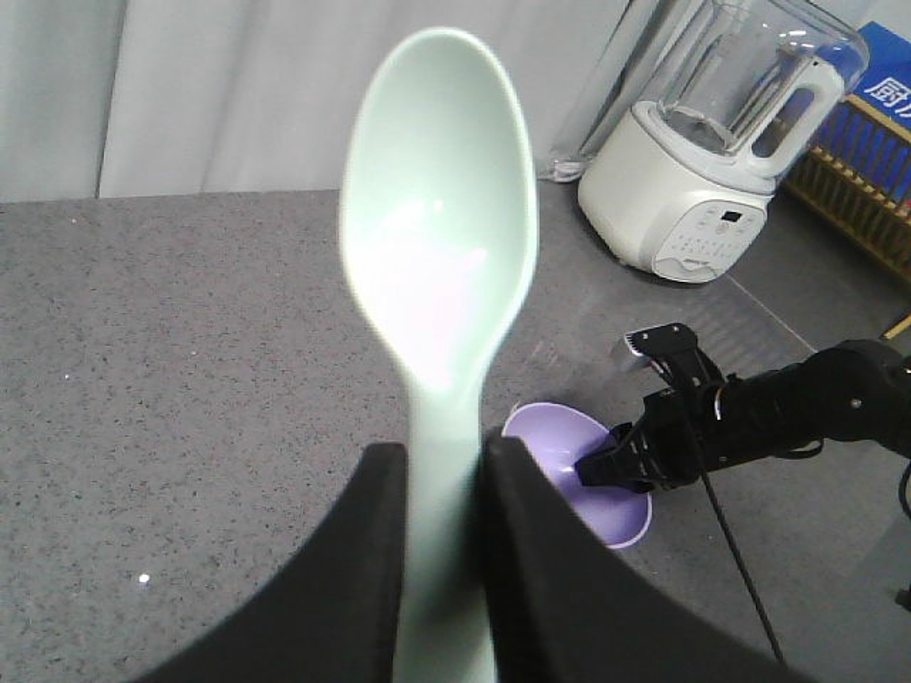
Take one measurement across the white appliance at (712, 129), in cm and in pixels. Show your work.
Real size ≈ 20.9 cm
Endpoints: (649, 87), (783, 176)
Size in the image = √((783 − 649)² + (176 − 87)²) = 161 px
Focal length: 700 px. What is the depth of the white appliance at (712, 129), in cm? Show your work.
Distance from the camera = focal length × real size / size in the image = 700 × 20.9 / 161 = 90.9 cm
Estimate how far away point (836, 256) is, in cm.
132.1
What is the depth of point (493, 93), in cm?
14.1
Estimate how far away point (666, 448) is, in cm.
54.1
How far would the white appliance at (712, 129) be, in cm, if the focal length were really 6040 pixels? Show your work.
Distance from the camera = focal length × real size / size in the image = 6040 × 20.9 / 161 = 784.1 cm
